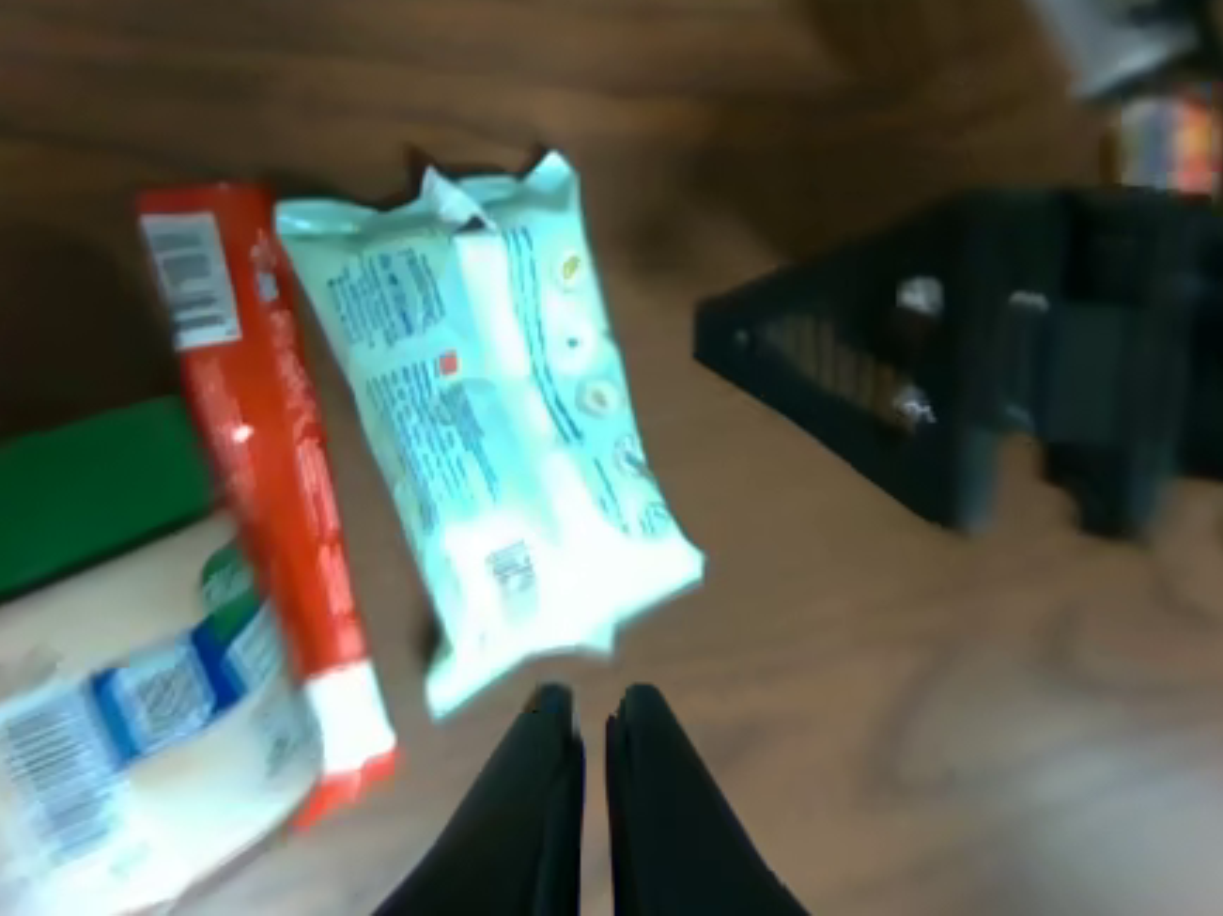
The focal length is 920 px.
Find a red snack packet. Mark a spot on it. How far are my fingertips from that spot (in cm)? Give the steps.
Where the fingertips would meet: pixel (570, 732), depth ≈ 9.5 cm
Red snack packet: pixel (207, 224), depth ≈ 21.5 cm
Ahead = object depth − fingertip depth = 21.5 − 9.5 = 12.0 cm
Right of the fingertips ≈ -8.7 cm
Down from the fingertips ≈ -7.7 cm
Total distance = √(ahead² + right² + down²) = √(12.0² + (-8.7)² + (-7.7)²) = 16.7 cm
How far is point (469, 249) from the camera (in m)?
0.23
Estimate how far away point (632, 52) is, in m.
0.28
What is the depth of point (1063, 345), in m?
0.16
